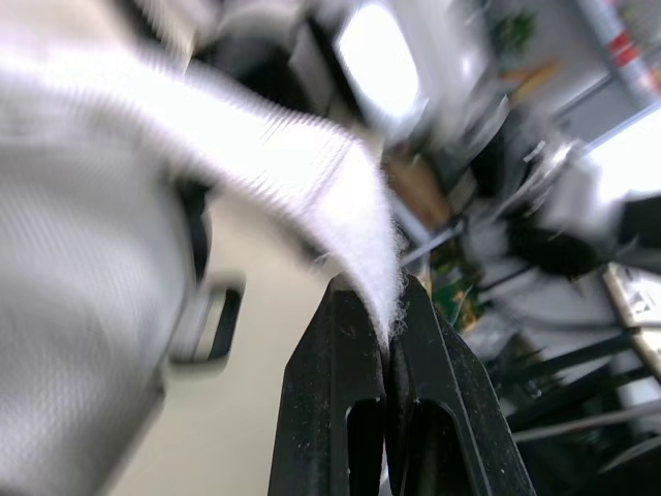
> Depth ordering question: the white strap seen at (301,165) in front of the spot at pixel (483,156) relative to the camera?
Yes.
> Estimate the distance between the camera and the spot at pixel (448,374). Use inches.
2.4 inches.
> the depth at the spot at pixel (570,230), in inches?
9.9 inches.
